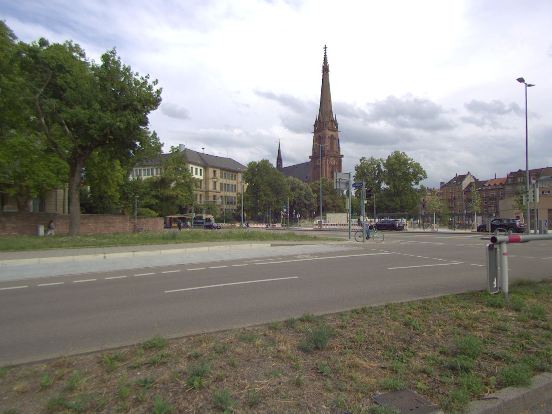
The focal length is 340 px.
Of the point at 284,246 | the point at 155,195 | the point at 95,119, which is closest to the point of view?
the point at 284,246

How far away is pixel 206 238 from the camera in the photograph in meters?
18.1

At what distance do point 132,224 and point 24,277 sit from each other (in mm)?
37112

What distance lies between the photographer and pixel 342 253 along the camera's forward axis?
12.5 metres

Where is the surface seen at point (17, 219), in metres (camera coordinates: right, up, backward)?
(-23.67, -1.15, -32.22)

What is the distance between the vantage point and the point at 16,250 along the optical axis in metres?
13.8

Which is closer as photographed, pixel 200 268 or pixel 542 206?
pixel 200 268

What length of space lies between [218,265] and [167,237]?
9580 millimetres

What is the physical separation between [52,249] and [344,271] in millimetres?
12344

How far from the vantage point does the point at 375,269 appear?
8.79m

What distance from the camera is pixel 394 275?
8045 mm

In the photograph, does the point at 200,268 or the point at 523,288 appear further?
the point at 200,268

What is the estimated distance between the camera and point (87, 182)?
35.8 meters

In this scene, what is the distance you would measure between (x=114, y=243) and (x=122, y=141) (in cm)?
643

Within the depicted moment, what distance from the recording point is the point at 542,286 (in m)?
6.39

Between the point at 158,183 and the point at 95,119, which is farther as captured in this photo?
the point at 158,183

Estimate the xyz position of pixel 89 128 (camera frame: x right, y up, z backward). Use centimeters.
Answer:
(-947, 385, -1776)

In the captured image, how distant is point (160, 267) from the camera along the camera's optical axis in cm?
1058

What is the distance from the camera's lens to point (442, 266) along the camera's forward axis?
30.8ft

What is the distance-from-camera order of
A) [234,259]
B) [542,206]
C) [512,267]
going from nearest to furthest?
1. [512,267]
2. [234,259]
3. [542,206]

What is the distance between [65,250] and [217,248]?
19.5 feet

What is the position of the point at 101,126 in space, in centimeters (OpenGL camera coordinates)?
(-995, 442, -1991)

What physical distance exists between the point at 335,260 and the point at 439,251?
5251 mm
